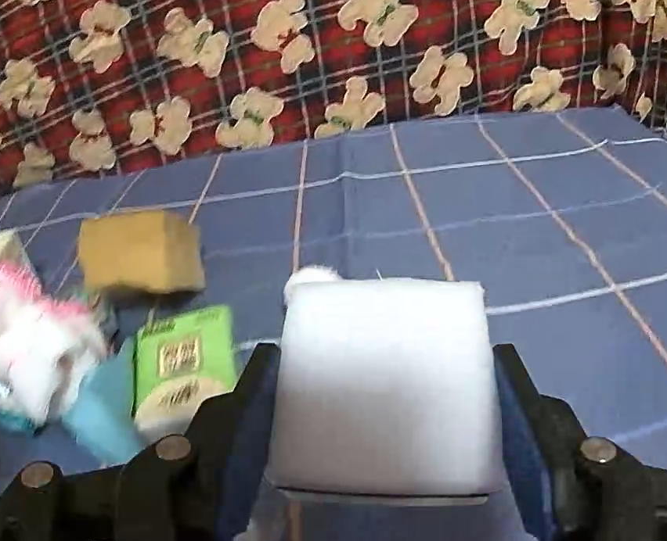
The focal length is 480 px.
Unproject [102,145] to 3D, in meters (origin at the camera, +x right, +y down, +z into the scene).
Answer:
(-0.261, -0.133, 0.480)

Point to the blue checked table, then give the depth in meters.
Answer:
(651,319), 0.210 meters

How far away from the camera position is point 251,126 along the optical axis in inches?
19.05

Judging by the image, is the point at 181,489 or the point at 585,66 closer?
the point at 181,489

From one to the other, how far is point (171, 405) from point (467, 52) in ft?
1.391

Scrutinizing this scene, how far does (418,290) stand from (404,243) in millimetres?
181

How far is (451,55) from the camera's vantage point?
439 mm

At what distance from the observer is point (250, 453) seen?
0.304 ft

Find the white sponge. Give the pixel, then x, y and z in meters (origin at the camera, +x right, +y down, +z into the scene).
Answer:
(383, 381), at (0.011, 0.026, 0.109)

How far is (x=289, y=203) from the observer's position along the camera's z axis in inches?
14.66

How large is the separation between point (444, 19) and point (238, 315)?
34.6cm

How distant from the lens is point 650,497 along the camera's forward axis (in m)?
0.059

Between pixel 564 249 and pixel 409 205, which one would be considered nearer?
pixel 564 249

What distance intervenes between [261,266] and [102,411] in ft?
0.518

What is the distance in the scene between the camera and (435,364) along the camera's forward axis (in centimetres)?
11.0

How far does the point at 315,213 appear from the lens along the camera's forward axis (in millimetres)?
352

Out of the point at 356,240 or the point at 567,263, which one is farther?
the point at 356,240

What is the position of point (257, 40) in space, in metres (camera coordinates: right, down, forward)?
(-0.079, -0.223, 0.429)

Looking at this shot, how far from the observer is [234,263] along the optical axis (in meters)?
0.313
